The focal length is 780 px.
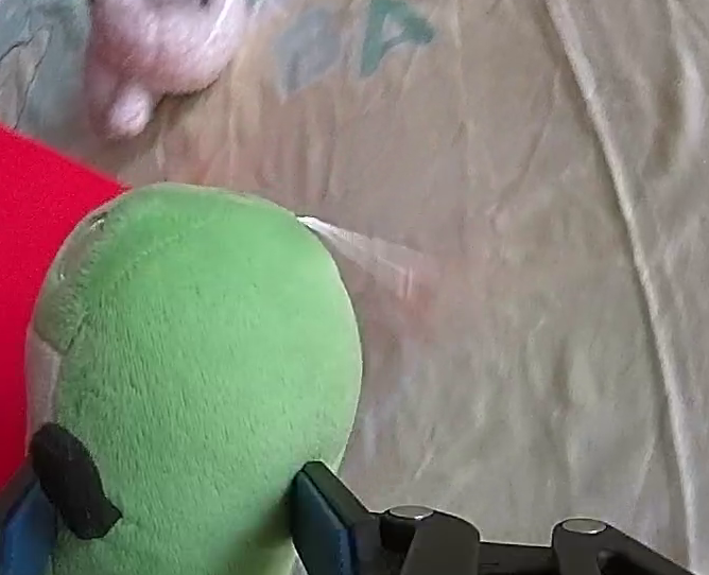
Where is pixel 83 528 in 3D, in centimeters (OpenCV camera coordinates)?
(-4.2, 3.9, 11.6)

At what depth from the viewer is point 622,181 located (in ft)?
0.68

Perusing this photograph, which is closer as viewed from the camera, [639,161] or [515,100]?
[639,161]

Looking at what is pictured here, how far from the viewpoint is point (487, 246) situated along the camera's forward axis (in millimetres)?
233

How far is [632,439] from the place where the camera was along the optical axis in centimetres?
18.3

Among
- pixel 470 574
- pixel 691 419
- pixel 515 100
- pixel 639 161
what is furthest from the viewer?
pixel 515 100

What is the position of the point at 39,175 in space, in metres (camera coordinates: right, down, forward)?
(-0.135, -0.049, 0.323)

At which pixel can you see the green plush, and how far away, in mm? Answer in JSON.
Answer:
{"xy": [199, 403], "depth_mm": 122}

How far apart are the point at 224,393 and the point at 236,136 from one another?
0.768 feet

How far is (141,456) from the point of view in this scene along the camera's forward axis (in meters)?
0.12

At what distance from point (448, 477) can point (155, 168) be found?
0.765ft

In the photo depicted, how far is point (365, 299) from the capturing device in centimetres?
25.9

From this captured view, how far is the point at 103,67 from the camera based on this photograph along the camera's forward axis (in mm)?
358

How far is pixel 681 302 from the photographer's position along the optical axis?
186 millimetres

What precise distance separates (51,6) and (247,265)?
1.816ft

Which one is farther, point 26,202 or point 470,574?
point 26,202

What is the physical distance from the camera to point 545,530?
190mm

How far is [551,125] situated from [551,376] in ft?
0.25
